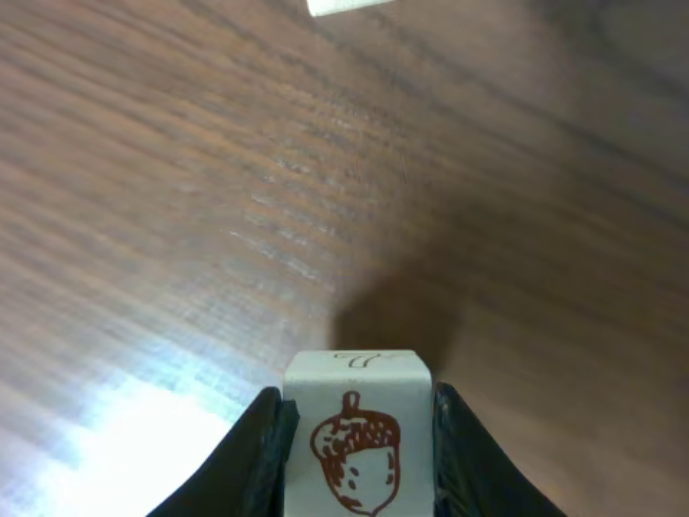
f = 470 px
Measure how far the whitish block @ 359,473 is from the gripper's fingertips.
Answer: 0.9 centimeters.
